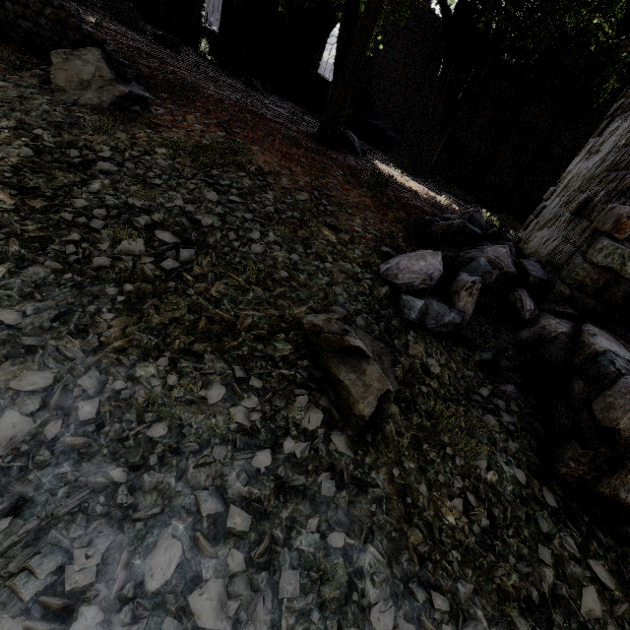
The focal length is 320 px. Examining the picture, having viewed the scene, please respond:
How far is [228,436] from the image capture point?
2.58 meters

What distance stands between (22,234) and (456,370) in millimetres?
5055

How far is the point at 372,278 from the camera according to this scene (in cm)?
470

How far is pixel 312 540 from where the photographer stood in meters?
2.30

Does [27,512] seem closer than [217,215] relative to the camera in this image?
Yes

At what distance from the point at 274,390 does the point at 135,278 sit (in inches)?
73.2

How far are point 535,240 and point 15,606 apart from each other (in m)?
9.32

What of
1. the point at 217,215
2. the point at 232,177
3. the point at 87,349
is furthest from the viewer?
the point at 232,177

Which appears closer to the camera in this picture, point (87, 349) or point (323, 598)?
point (323, 598)

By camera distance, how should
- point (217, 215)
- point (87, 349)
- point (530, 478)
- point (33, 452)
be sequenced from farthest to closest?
point (217, 215), point (530, 478), point (87, 349), point (33, 452)

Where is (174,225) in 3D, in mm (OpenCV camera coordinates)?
(-1785, -1133, 4008)

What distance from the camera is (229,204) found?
4.63 m

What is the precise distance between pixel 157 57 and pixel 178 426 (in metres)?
9.37

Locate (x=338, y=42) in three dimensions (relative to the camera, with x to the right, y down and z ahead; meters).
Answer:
(0.54, -6.36, 7.36)

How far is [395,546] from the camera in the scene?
96.8 inches

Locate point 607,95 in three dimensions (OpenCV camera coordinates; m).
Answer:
(12.30, -9.20, 13.23)

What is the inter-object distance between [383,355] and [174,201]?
3441 millimetres

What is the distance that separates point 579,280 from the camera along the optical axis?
4.52m

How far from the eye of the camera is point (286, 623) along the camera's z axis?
1.96 m

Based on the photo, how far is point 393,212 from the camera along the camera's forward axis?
6332 mm

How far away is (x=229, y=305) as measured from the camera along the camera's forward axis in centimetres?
347

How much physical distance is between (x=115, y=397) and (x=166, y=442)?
0.56 metres

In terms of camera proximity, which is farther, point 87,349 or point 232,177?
point 232,177
